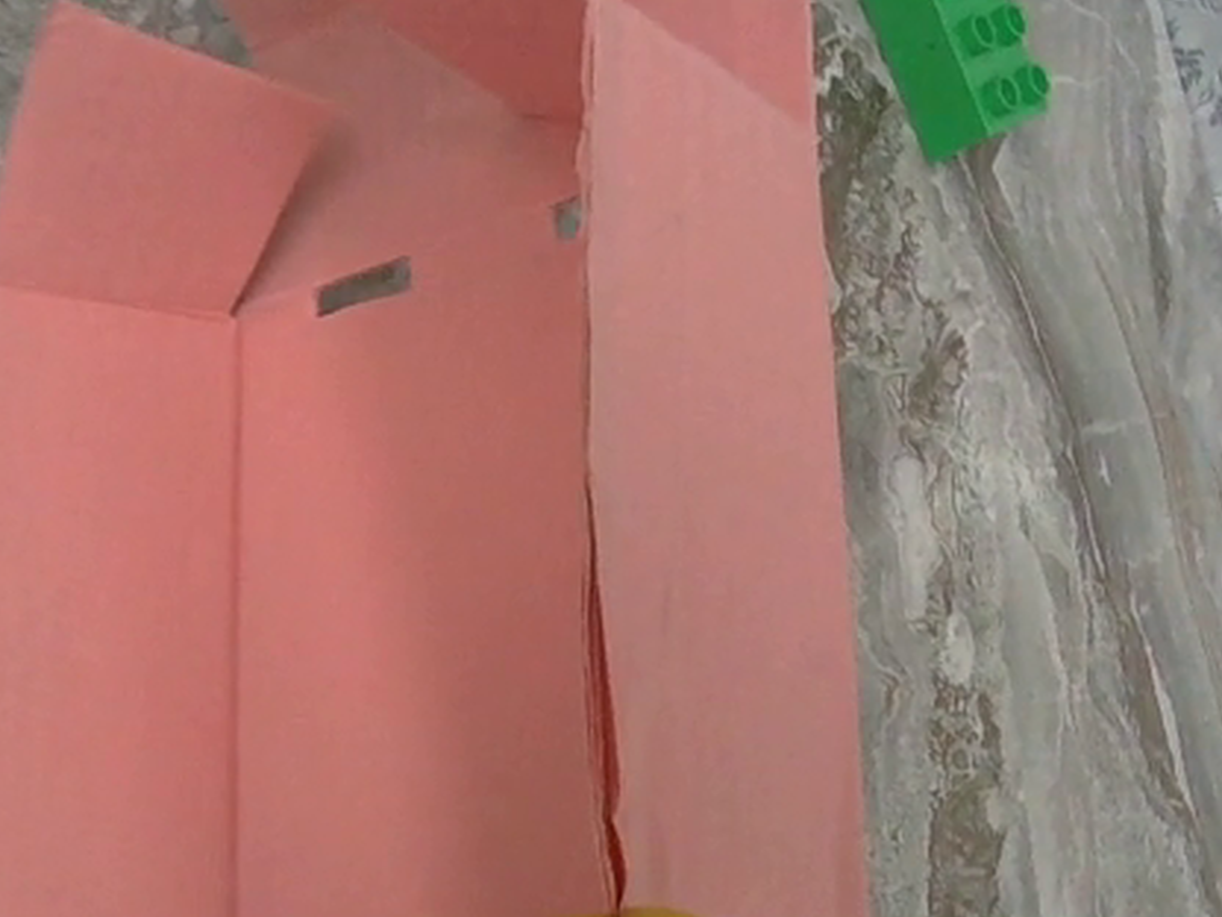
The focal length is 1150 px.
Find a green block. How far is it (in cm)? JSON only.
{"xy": [947, 24], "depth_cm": 27.9}
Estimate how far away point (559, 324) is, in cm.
13.9
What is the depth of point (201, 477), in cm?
16.8
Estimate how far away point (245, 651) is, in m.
0.17
